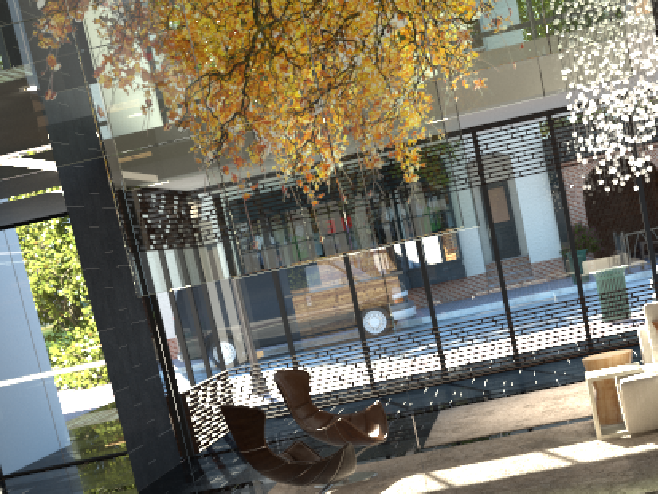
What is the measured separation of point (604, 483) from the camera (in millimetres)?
6369

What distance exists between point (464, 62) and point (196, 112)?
107 centimetres

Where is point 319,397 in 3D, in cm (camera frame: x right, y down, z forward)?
(-5, 71, 655)

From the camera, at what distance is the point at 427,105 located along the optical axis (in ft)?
18.2

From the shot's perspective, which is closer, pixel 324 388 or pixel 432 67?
pixel 432 67

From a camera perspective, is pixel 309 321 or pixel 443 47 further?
pixel 309 321

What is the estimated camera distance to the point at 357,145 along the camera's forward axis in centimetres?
558

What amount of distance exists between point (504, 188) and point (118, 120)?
1.79 meters

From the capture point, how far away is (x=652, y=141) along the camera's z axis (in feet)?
20.7

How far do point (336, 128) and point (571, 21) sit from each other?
978 mm

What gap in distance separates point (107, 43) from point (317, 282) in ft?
4.90

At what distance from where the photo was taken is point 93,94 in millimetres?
5729

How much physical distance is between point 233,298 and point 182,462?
84 cm

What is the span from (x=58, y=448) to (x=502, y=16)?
467 inches

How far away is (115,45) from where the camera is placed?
5710 mm

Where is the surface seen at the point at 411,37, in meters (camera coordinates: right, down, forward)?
(0.32, -0.78, 5.55)

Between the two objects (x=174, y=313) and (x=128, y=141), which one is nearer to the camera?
(x=128, y=141)

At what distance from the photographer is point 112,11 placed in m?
5.71

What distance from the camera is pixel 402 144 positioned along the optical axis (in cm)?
556

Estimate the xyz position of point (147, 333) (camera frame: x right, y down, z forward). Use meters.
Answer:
(-0.87, 0.42, 6.66)

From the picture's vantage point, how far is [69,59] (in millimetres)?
5739
